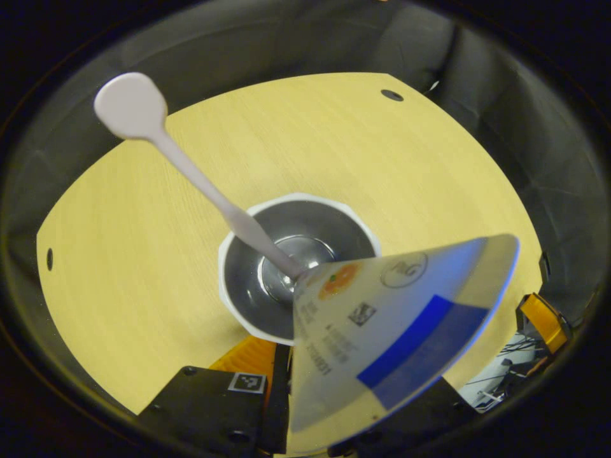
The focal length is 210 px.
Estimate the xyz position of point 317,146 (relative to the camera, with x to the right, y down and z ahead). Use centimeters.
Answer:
(2.1, -15.1, 30.4)

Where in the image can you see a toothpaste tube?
(396,324)

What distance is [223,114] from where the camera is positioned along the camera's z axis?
1.057ft

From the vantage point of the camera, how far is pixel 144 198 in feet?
0.851

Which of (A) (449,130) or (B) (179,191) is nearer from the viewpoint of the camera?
(B) (179,191)

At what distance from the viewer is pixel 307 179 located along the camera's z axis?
0.283 meters

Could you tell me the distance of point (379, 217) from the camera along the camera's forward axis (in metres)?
0.272

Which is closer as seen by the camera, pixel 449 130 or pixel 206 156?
pixel 206 156

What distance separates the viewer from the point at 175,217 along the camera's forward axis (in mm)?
254

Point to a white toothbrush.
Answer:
(173, 156)

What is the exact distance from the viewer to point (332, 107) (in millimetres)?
342

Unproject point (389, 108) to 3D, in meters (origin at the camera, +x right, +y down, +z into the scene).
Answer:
(0.193, -0.310, 0.356)

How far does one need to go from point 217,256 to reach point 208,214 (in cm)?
7.0

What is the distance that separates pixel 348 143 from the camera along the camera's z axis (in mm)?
310

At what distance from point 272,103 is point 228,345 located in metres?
0.479

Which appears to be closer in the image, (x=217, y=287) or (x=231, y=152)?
(x=217, y=287)

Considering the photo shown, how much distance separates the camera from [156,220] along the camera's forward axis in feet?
0.822

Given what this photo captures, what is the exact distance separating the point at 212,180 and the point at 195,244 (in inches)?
4.39

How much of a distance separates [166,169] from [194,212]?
0.403 ft
